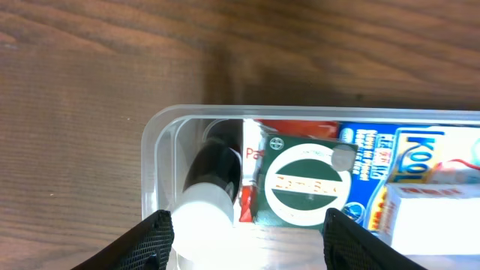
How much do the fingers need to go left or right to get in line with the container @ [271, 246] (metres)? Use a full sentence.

Taken left-right from the claw, the container @ [271, 246] is located 0.031 metres right.

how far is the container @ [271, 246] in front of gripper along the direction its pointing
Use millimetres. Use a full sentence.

The container @ [271, 246] lies ahead of the gripper tips, along the gripper axis, by 101 millimetres.

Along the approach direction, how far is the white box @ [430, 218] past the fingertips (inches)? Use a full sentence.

Moving straight along its axis, the tool tip reaches the level of the white box @ [430, 218] after 3.0 inches.

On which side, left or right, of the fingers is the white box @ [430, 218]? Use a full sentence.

Horizontally, the white box @ [430, 218] is offset from the gripper to the right.

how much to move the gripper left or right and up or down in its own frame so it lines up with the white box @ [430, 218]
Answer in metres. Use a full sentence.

It's 0.155 metres right and 0.075 metres down in the gripper's frame.

